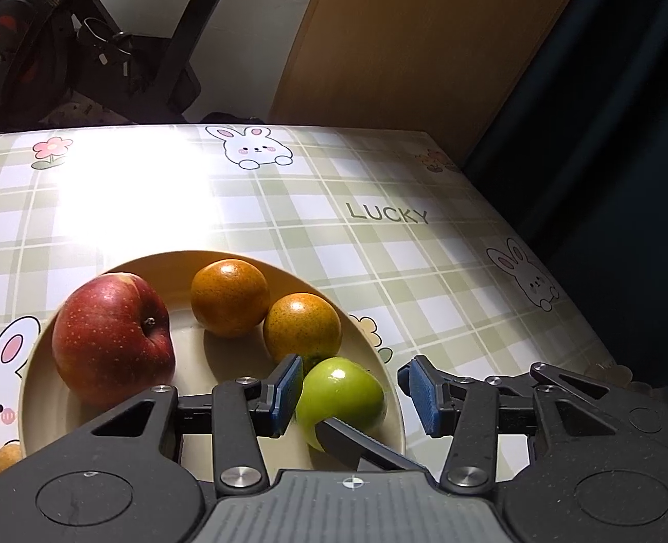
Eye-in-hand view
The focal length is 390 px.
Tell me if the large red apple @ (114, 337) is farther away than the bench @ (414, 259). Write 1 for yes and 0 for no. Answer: 0
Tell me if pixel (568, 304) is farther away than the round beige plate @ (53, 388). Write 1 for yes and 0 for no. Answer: 1
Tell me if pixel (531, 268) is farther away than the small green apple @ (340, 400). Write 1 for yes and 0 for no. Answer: 1
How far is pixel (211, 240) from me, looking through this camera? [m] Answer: 0.268
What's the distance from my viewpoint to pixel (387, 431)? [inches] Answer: 7.6
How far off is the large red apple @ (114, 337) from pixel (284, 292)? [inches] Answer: 4.4
